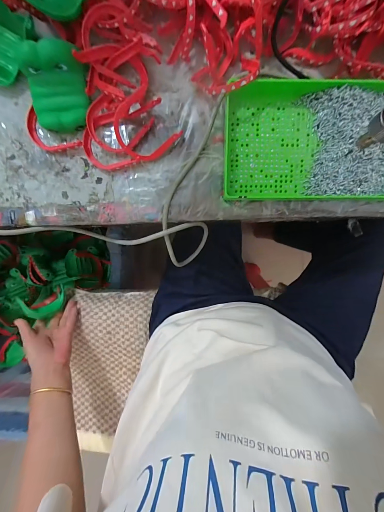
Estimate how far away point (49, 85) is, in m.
0.280
